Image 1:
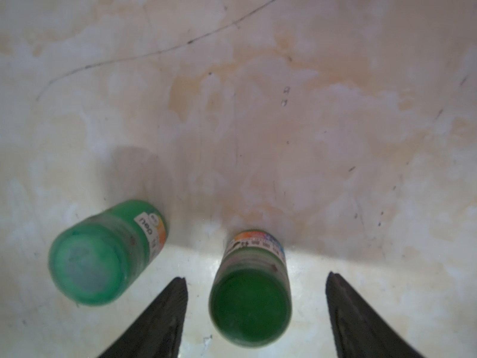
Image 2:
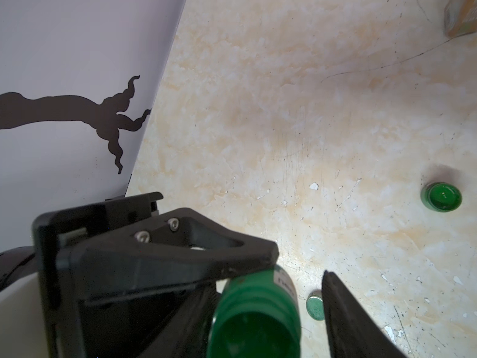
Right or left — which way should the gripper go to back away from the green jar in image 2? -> left
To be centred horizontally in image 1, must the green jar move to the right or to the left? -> right
